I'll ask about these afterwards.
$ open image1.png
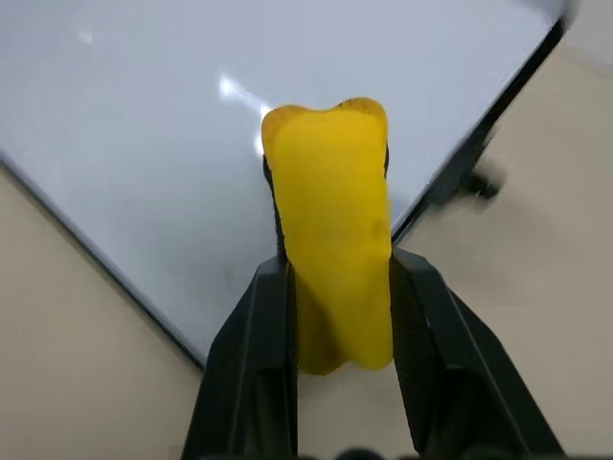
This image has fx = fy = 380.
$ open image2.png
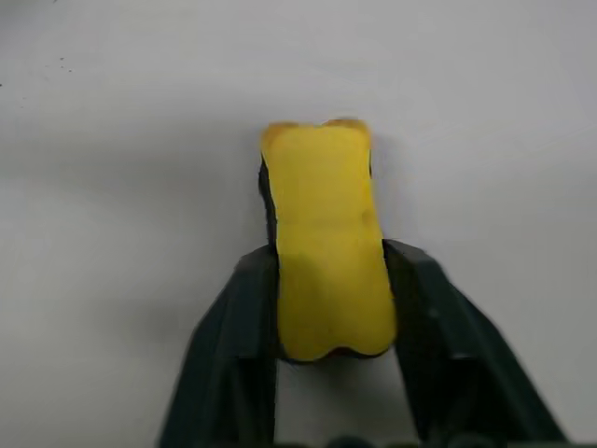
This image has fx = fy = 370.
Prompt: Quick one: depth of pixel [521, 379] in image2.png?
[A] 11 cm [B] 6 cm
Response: [B] 6 cm

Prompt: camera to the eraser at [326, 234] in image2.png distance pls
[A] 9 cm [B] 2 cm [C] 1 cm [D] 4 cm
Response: [A] 9 cm

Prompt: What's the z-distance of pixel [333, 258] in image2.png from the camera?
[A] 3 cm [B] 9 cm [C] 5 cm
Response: [B] 9 cm

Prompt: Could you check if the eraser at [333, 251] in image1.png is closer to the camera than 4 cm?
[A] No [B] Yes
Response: [A] No

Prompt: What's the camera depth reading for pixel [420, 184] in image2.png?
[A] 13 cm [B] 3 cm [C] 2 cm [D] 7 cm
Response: [A] 13 cm

